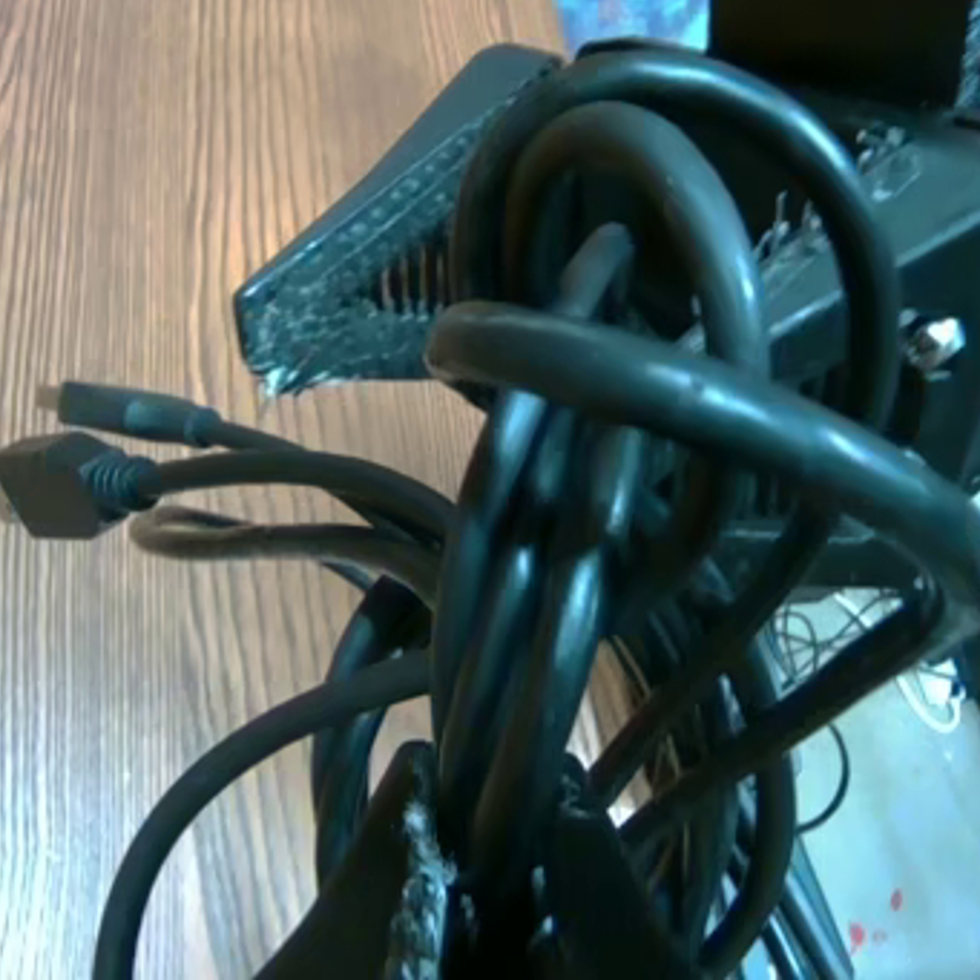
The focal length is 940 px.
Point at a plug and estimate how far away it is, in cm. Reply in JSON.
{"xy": [61, 481], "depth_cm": 13.2}
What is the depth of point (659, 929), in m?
0.060
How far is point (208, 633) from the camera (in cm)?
40.3
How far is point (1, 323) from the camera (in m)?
0.442
